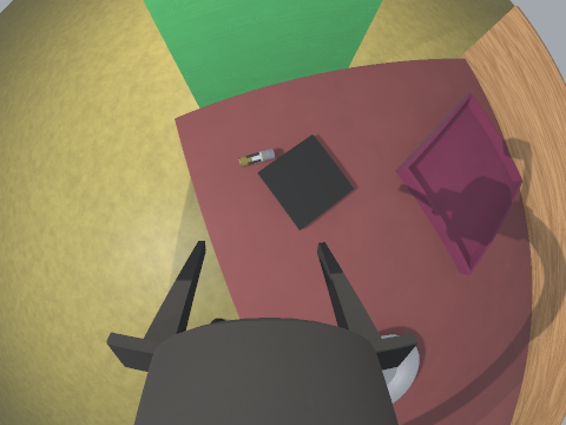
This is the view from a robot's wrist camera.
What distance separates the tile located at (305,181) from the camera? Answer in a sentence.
From where the picture was taken, the tile located at (305,181) is about 34.4 cm away.
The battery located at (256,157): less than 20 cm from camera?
Nope.
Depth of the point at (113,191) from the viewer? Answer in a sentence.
Looking through the camera, the point at (113,191) is about 101.8 cm away.
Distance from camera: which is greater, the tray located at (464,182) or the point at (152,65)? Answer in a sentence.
Comparing how far the tray located at (464,182) and the point at (152,65) are from the camera, the farther is the point at (152,65).
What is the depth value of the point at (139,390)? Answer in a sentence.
The range from the camera to the point at (139,390) is 95.4 cm.
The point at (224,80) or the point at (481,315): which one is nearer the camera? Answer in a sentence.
When the point at (224,80) and the point at (481,315) are compared by distance to the camera, the closer is the point at (481,315).
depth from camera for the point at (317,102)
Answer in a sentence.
The point at (317,102) appears at a camera distance of 36.5 cm.
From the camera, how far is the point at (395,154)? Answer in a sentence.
The point at (395,154) has a depth from the camera of 37.0 cm.
